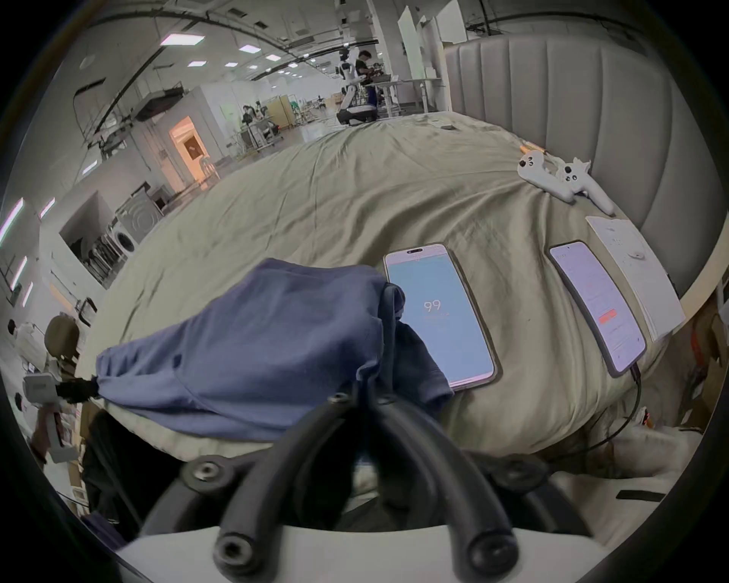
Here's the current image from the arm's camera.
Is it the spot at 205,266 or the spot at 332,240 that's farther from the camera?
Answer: The spot at 205,266.
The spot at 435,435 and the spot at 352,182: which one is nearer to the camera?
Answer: The spot at 435,435.
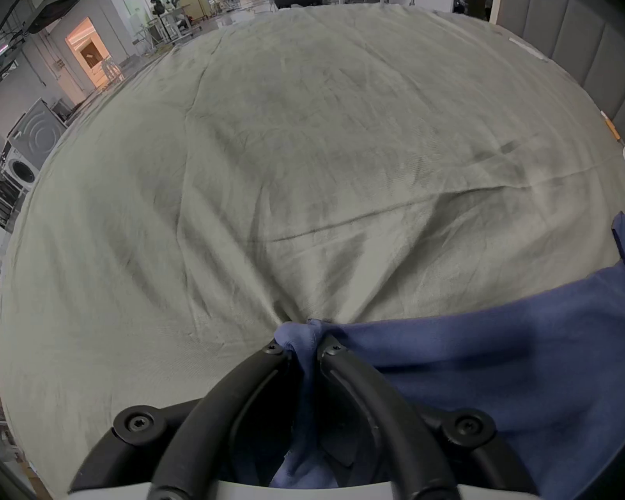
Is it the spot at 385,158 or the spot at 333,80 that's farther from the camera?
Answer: The spot at 333,80.
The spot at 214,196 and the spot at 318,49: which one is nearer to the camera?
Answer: The spot at 214,196.
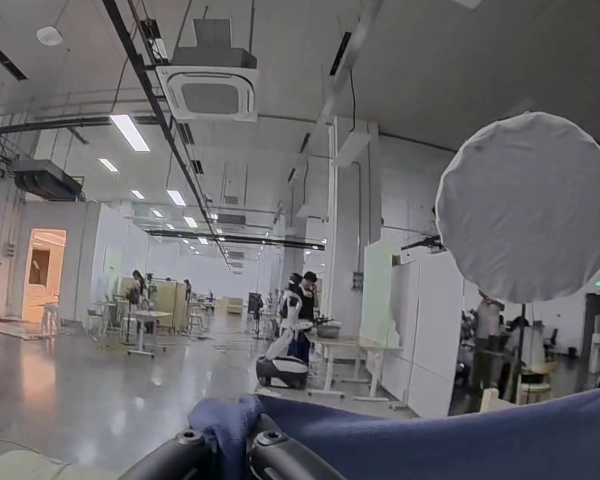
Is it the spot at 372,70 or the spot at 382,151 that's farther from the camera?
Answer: The spot at 382,151.
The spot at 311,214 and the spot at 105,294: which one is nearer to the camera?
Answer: The spot at 105,294.
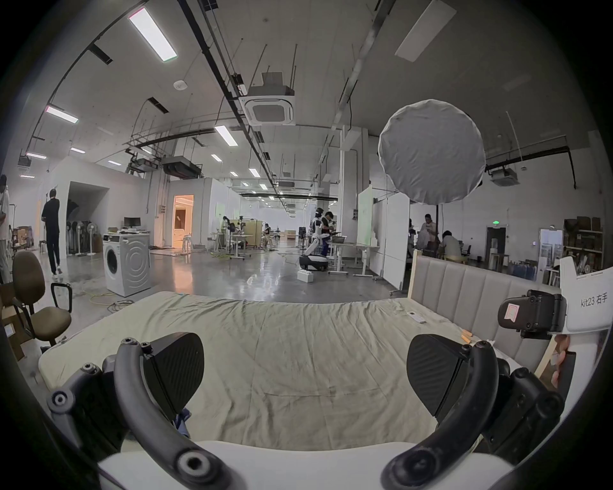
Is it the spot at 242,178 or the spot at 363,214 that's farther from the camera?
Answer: The spot at 242,178.
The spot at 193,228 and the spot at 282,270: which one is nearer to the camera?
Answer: The spot at 282,270.
